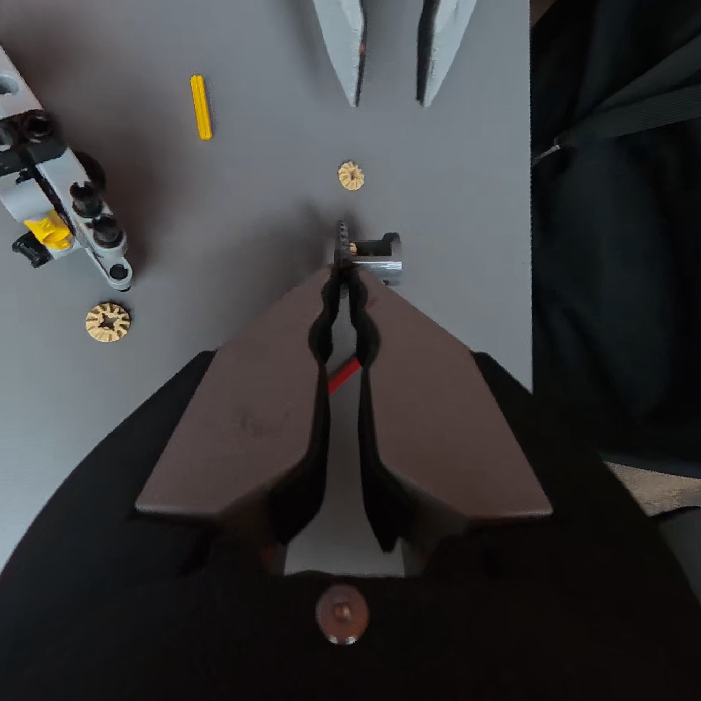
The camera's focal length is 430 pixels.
Roughly how far is the surface at [386, 115] from the surface at [427, 13] in the actual scene? Answer in a sentence.
Answer: The surface at [427, 13] lies at a distance from the surface at [386, 115] of about 6.3 centimetres.
Say the depth of the surface at [671, 404]. Answer in a sentence.
Answer: The range from the camera to the surface at [671, 404] is 28.3 centimetres.
Measure the surface at [466, 128] to the surface at [444, 2], straight line. Answer in a sentence.
Answer: Between the surface at [466, 128] and the surface at [444, 2], the distance is 10.2 centimetres.
Depth of the surface at [559, 506] from the viewer? Answer in a sentence.
Answer: Seen from the camera, the surface at [559, 506] lies at a depth of 6.8 centimetres.
When you look at this photo, can you tell me which of the two, the surface at [466, 128] or the surface at [444, 2], is positioned farther away from the camera that took it? Answer in a sentence.
Answer: When the surface at [466, 128] and the surface at [444, 2] are compared by camera distance, the farther is the surface at [466, 128].
Now determine: the surface at [406, 255] or the surface at [427, 13], which is farther from the camera? Answer in a sentence.
Answer: Comparing the surface at [406, 255] with the surface at [427, 13], the object at greater depth is the surface at [406, 255].
Compute the depth of the surface at [386, 115] in camera coordinates. Answer in a sentence.
Answer: In camera coordinates, the surface at [386, 115] has a depth of 20.0 centimetres.
